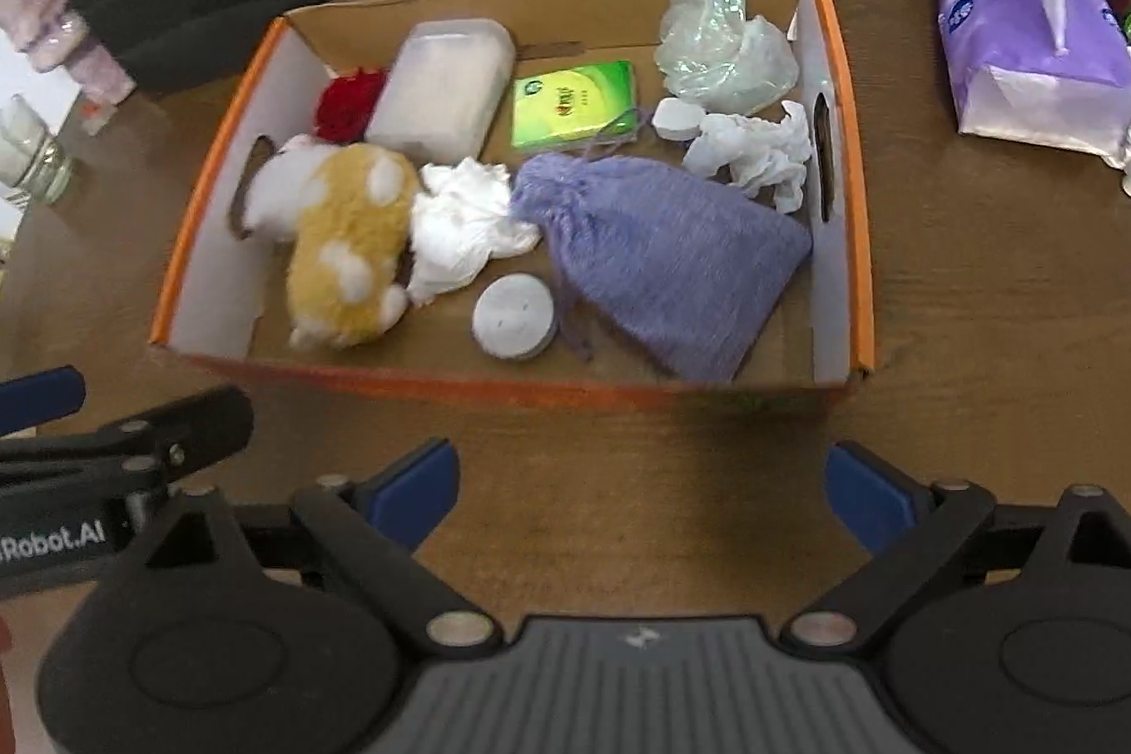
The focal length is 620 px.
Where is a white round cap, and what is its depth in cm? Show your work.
Position in the image: (516, 311)
Endpoints: (513, 274), (513, 359)
Size in the image = 359 - 274 = 85 px
Real size ≈ 4.0 cm
Depth = focal length * real size / size in the image = 620 * 4.0 / 85 = 29.2 cm
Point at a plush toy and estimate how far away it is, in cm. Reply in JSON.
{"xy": [344, 300], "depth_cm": 25.1}
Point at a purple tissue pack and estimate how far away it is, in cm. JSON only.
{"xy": [1015, 90], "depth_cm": 24.8}
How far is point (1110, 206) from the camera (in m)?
0.273
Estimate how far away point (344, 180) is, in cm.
26.2
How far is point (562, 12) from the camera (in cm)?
31.7
